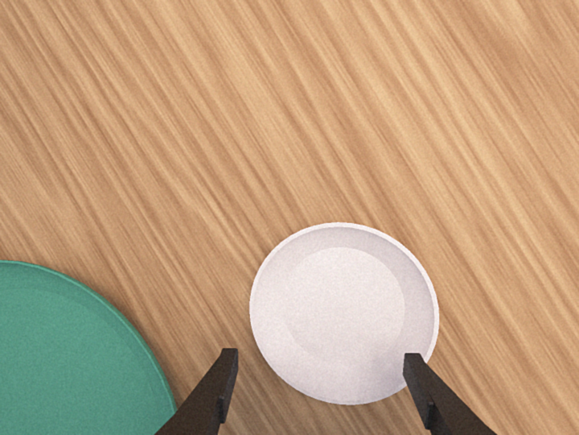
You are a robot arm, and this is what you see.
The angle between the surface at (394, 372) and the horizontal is 45°.
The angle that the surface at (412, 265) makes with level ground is 50°.
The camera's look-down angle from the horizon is 77°.
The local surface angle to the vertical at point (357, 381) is 48°.
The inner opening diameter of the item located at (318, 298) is 3.1 inches.
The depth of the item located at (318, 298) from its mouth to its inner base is 0.4 inches.
